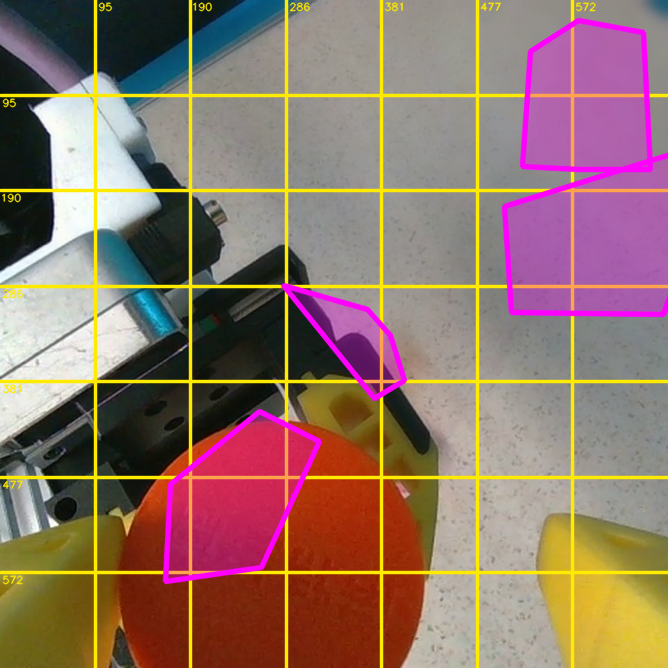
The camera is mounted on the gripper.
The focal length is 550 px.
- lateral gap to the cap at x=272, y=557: Left 10 mm
